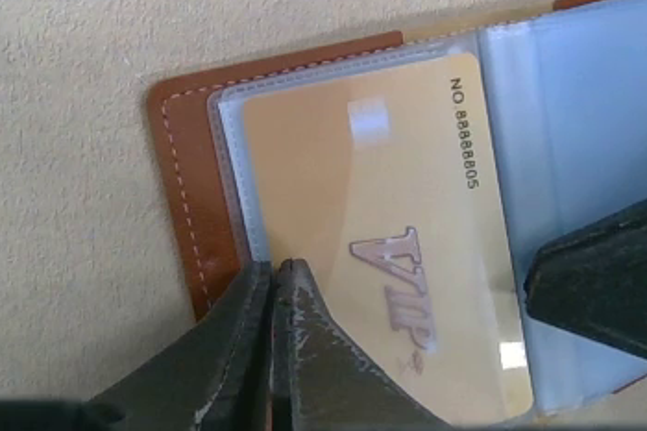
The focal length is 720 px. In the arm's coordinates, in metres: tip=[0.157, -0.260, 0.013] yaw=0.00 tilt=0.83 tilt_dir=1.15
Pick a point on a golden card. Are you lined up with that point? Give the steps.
Golden card: at (378, 243)
Going straight down, the gripper lands at: (257, 266)
Offset right in the picture ≈ 0.024 m
Offset up in the picture ≈ 0.005 m
Picture right, in the arm's axes = (cos(yaw), sin(yaw)) = (cos(0.00), sin(0.00)) = (1.000, 0.000)
Picture up, in the arm's axes = (-sin(yaw), cos(yaw)) = (0.000, 1.000)
Move = offset right * picture right + offset up * picture up = 0.024 * (1.000, 0.000) + 0.005 * (0.000, 1.000) = (0.024, 0.005) m
Goal = tip + move = (0.157, -0.260) + (0.024, 0.005) = (0.181, -0.255) m
Distance to move = sqrt(0.024^2 + 0.005^2) = 0.025 m
Lined up (within 0.02 m)? 0.025 >= 0.02, so no
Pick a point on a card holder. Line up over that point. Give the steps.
Card holder: at (187, 167)
Going straight down, the gripper lands at: (257, 266)
Offset right in the picture ≈ -0.016 m
Offset up in the picture ≈ 0.022 m
Picture right, in the arm's axes = (cos(yaw), sin(yaw)) = (cos(0.00), sin(0.00)) = (1.000, 0.000)
Picture up, in the arm's axes = (-sin(yaw), cos(yaw)) = (0.000, 1.000)
Move = offset right * picture right + offset up * picture up = -0.016 * (1.000, 0.000) + 0.022 * (0.000, 1.000) = (-0.016, 0.022) m
Goal = tip + move = (0.157, -0.260) + (-0.016, 0.022) = (0.141, -0.238) m
Distance to move = sqrt((-0.016)^2 + 0.022^2) = 0.027 m
Lined up before moving (within 0.02 m)? 0.027 >= 0.02, so no
